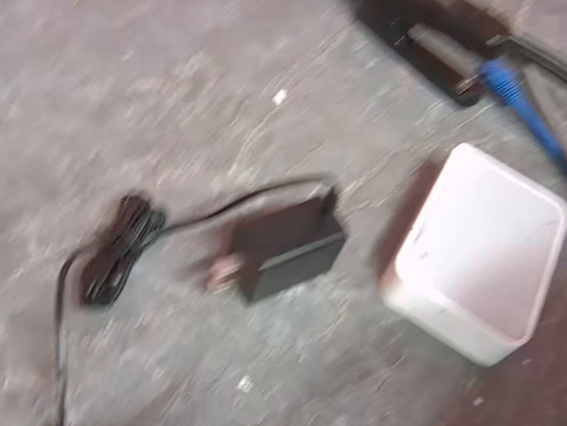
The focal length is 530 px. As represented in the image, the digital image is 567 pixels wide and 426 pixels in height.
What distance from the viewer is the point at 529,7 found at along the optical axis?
0.479 meters

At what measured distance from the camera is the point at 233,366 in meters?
0.233

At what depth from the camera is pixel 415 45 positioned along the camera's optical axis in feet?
1.285

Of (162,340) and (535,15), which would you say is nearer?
(162,340)

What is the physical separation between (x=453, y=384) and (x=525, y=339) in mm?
38

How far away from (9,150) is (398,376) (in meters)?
0.226

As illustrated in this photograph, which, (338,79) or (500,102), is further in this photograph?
(500,102)

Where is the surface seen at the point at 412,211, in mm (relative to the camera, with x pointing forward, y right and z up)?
(316, 72, -1)

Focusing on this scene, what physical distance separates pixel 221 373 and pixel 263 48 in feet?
0.719

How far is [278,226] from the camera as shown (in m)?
0.242

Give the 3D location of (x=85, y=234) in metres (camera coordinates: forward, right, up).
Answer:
(0.255, -0.099, -0.011)

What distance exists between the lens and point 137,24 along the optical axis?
1.165 feet

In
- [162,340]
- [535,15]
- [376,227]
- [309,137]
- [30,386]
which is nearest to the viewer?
[30,386]

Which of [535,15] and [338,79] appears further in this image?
[535,15]

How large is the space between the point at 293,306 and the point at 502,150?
19.0cm

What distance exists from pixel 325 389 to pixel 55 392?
119 millimetres

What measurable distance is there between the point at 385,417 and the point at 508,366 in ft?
0.244

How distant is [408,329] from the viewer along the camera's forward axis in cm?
26.8

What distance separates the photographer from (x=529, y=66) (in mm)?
429

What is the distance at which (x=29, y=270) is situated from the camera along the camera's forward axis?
23.6 cm

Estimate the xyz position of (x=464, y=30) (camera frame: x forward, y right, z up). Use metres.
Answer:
(0.356, 0.108, 0.102)

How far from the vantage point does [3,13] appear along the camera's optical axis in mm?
331

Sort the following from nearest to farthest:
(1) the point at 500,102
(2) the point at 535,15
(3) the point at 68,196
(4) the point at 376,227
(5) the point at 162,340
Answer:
(5) the point at 162,340 < (3) the point at 68,196 < (4) the point at 376,227 < (1) the point at 500,102 < (2) the point at 535,15
